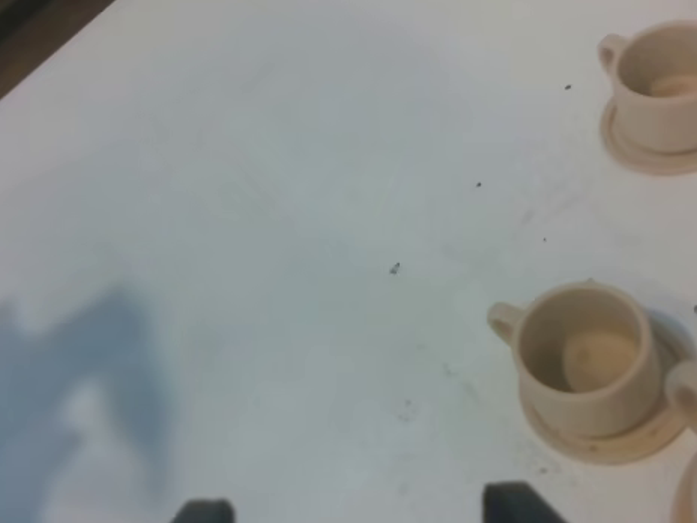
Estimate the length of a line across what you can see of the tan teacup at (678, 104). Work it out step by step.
Real span ≈ 6.1 cm
Edges: (661, 24), (688, 150)
Apparent span = √((688 - 661)² + (150 - 24)²) = 129 px
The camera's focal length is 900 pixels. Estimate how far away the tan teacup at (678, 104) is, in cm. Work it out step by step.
Depth = focal length × real span / apparent span = 900 × 6.1 / 129 = 42.6 cm
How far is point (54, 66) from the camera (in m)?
0.77
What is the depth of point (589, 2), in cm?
55.2
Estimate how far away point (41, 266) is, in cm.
61.6
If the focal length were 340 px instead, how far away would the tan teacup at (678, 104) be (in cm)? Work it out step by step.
Depth = focal length × real span / apparent span = 340 × 6.1 / 129 = 16.1 cm
